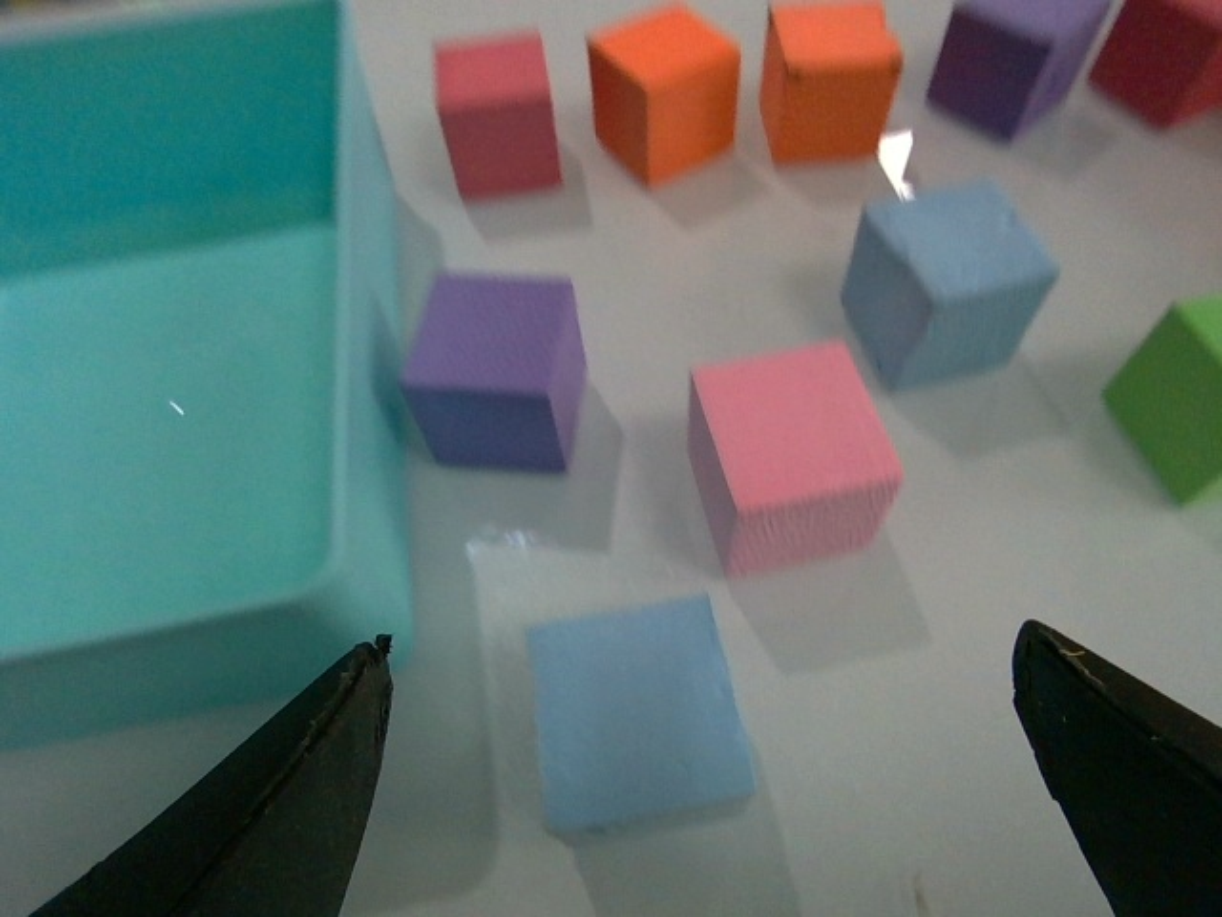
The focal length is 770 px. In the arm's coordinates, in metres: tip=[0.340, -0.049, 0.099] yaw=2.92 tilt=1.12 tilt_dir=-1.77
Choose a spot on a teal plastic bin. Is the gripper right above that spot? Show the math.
Teal plastic bin: at (205, 488)
Spot straight below the gripper: (653, 808)
Gap right in the picture ≈ -0.198 m
Gap up in the picture ≈ 0.143 m
Picture right, in the arm's axes = (cos(yaw), sin(yaw)) = (cos(2.92), sin(2.92)) = (-0.976, 0.220)
Picture up, in the arm's axes = (-sin(yaw), cos(yaw)) = (-0.220, -0.976)
Move = gap right × picture right + gap up × picture up = -0.198 × (-0.976, 0.220) + 0.143 × (-0.220, -0.976) = (0.162, -0.183) m
Target = tip + move = (0.340, -0.049) + (0.162, -0.183) = (0.502, -0.232) m
Length of the move = √(0.162² + (-0.183)²) = 0.244 m
Lined up (within 0.02 m)? 0.244 ≥ 0.02, so no
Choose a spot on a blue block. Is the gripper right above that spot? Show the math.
Blue block: at (642, 736)
Spot straight below the gripper: (653, 808)
Gap right in the picture ≈ -0.002 m
Gap up in the picture ≈ 0.019 m
Picture right, in the arm's axes = (cos(yaw), sin(yaw)) = (cos(2.92), sin(2.92)) = (-0.976, 0.220)
Picture up, in the arm's axes = (-sin(yaw), cos(yaw)) = (-0.220, -0.976)
Move = gap right × picture right + gap up × picture up = -0.002 × (-0.976, 0.220) + 0.019 × (-0.220, -0.976) = (-0.002, -0.019) m
Target = tip + move = (0.340, -0.049) + (-0.002, -0.019) = (0.338, -0.068) m
Length of the move = √((-0.002)² + (-0.019)²) = 0.019 m
Lined up (within 0.02 m)? 0.019 < 0.02, so yes
